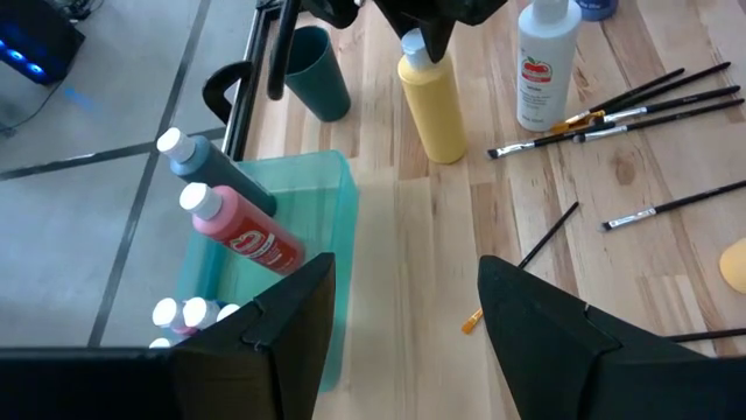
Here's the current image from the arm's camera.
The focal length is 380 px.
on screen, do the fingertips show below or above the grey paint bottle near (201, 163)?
below
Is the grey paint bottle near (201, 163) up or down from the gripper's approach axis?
down
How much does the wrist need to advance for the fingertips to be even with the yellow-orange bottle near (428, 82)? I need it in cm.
25.0 cm
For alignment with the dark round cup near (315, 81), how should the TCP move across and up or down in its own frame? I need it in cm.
8.4 cm left / 5.0 cm up
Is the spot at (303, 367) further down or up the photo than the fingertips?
down
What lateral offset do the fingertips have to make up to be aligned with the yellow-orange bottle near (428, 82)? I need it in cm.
3.5 cm right
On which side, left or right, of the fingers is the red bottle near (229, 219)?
left
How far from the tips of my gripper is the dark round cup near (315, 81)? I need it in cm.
39.6 cm
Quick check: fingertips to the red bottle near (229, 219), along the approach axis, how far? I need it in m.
0.214 m
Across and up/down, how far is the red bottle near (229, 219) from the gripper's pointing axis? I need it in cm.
14.0 cm left / 6.4 cm down
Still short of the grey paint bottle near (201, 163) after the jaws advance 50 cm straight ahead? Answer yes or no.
no
